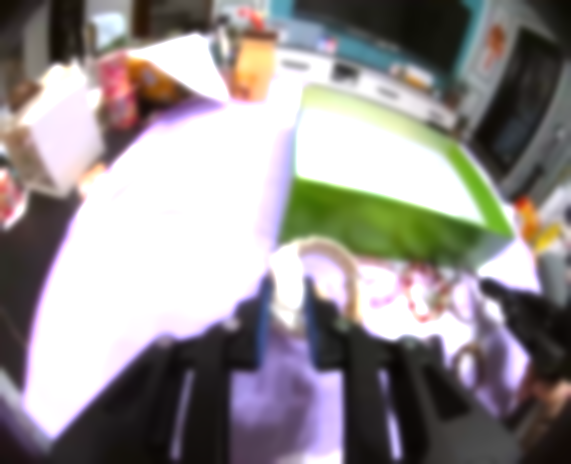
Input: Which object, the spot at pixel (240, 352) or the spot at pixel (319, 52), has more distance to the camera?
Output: the spot at pixel (319, 52)
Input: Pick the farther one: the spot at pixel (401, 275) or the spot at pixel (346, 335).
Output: the spot at pixel (401, 275)
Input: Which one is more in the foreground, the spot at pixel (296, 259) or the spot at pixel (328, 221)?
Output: the spot at pixel (296, 259)
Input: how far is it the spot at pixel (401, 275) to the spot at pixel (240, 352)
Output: 16.9 centimeters
